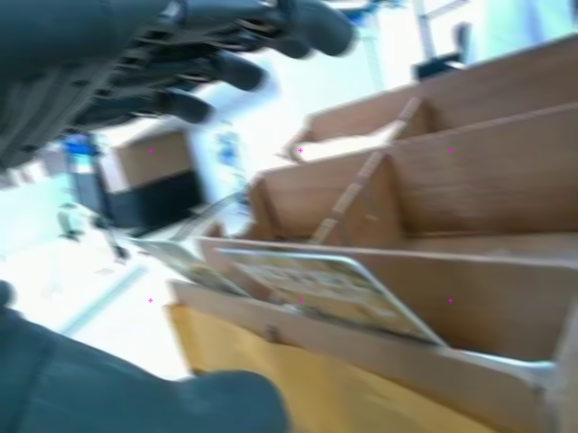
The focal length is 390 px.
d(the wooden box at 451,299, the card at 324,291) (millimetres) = 43
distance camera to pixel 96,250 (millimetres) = 504
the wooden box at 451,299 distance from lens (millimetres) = 122
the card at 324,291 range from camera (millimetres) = 106
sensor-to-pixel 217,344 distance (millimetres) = 201
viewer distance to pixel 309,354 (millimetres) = 142
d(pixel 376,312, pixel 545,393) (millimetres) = 38
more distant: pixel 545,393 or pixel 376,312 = pixel 376,312
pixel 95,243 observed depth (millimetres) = 504
